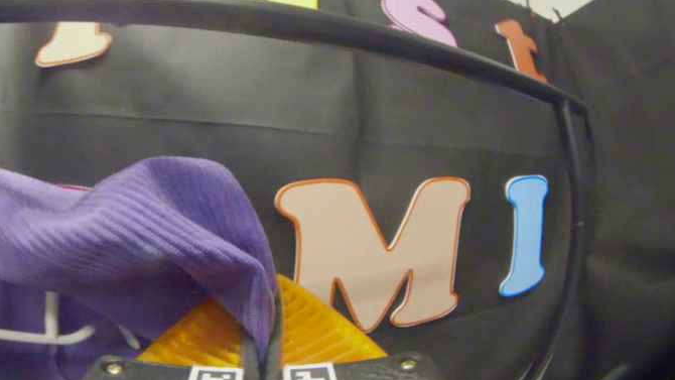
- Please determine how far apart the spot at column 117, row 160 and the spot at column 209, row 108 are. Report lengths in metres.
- About 0.169 metres.
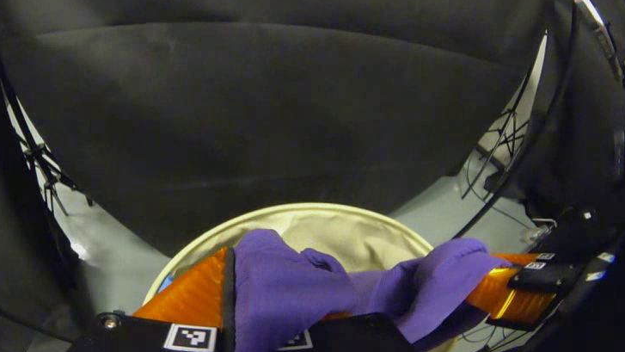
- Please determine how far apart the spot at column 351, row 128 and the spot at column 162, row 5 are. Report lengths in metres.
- About 0.437 metres.
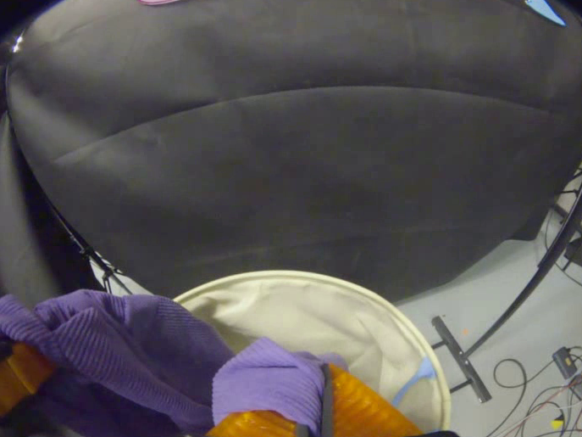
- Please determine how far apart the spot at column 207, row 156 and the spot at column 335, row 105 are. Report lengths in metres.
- About 0.226 metres.
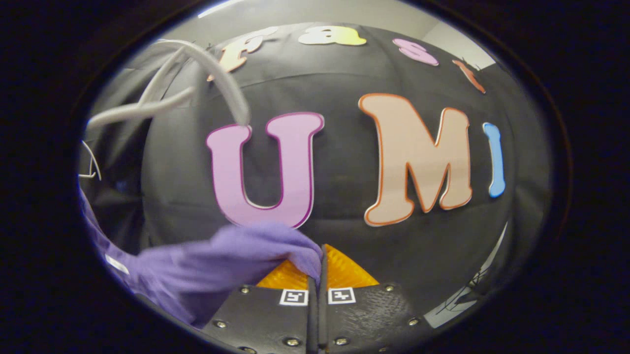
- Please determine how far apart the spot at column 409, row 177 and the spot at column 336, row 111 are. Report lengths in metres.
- About 0.216 metres.
